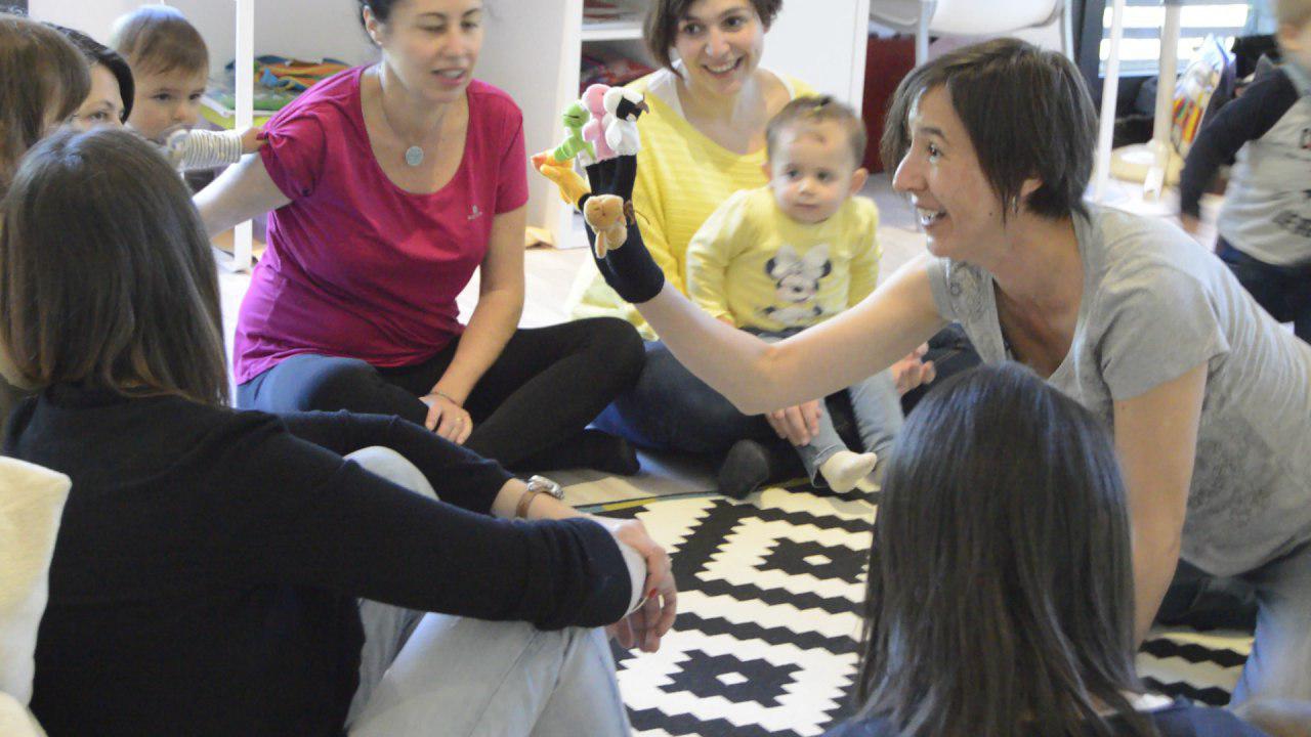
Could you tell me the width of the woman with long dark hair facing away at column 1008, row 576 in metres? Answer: 0.36 metres.
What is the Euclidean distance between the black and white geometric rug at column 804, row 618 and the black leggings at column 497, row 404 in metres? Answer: 0.76 metres.
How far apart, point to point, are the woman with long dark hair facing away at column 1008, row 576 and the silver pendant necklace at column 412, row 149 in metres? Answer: 1.68 metres.
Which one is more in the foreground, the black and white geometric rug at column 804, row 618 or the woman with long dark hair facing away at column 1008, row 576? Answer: The woman with long dark hair facing away.
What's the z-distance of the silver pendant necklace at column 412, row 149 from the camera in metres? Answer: 3.51 metres.
